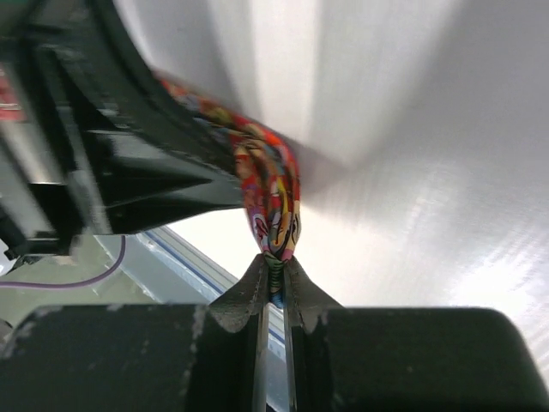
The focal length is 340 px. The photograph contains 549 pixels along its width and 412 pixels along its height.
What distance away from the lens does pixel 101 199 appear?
14.3cm

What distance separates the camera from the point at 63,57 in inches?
3.75

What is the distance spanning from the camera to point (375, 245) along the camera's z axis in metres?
0.177

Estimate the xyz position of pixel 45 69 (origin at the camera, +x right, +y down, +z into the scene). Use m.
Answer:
(-0.071, -0.047, 0.096)

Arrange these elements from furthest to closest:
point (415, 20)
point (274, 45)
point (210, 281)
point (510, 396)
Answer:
point (210, 281)
point (274, 45)
point (415, 20)
point (510, 396)

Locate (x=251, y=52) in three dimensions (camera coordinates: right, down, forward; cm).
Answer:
(-1.3, -7.6, 14.4)

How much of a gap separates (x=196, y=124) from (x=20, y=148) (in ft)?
0.227

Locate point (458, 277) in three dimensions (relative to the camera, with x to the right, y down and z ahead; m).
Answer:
(0.084, 0.026, 0.155)

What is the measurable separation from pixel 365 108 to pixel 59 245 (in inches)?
5.51

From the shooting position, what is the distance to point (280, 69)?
13.9 cm

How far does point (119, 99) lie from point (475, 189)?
131 mm

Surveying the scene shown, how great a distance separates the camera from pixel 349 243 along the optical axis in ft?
0.630

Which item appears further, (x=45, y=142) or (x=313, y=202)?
(x=313, y=202)

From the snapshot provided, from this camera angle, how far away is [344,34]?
0.112 meters

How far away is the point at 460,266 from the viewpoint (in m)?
0.150

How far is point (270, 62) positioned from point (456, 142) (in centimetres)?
8.3

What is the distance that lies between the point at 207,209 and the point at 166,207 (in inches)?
0.86

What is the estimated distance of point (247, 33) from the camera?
0.139 metres

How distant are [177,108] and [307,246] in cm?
12.6

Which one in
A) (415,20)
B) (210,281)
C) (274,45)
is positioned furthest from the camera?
(210,281)

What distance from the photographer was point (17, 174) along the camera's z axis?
0.115 meters

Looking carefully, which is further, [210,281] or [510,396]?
[210,281]

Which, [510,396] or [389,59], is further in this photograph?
[389,59]
